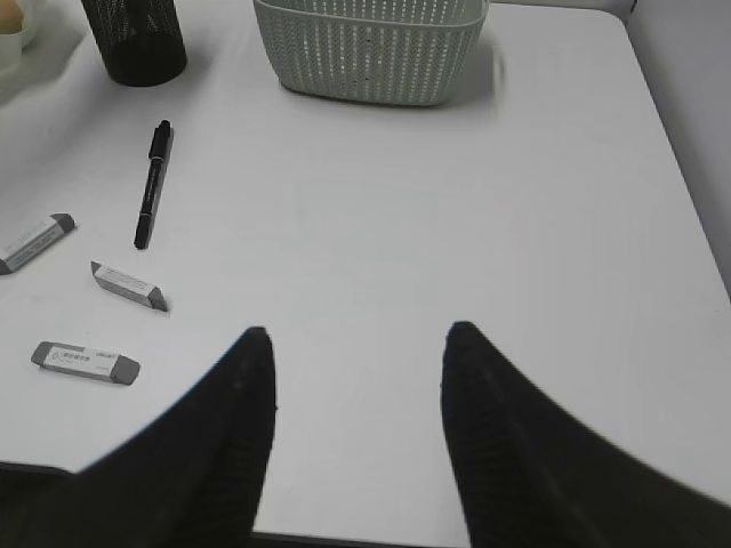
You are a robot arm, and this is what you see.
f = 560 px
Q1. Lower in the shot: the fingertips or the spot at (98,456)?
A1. The spot at (98,456).

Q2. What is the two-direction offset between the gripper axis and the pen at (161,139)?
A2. 6.4 inches left, 1.4 inches down.

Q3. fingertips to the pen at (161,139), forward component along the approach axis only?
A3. About 14.8 inches.

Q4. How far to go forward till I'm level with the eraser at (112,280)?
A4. About 9.7 inches.

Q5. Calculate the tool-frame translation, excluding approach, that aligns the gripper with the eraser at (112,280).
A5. 6.5 inches left, 4.0 inches down.

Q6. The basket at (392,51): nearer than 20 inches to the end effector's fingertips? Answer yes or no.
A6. Yes.

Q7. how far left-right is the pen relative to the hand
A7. 6.4 inches left.

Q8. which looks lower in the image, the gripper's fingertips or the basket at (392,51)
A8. The gripper's fingertips.

